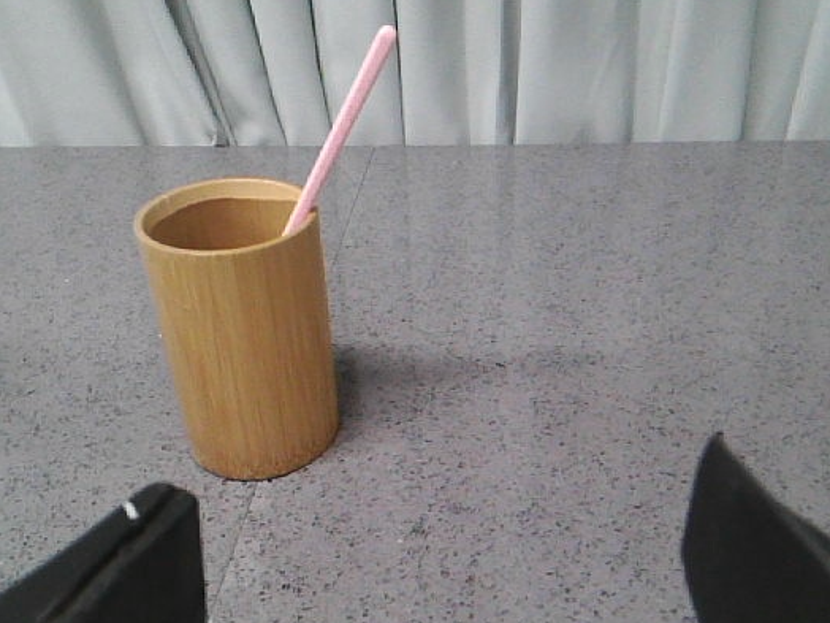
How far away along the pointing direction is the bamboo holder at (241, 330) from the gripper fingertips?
~22.4 cm

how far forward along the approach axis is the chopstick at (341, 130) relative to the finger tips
~24.4 cm

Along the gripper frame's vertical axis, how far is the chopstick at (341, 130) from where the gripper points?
up 2.9 cm

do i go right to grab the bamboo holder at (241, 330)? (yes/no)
no

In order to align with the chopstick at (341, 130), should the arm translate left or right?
left

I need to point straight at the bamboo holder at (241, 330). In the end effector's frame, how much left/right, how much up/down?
left 8.5 cm and down 5.5 cm

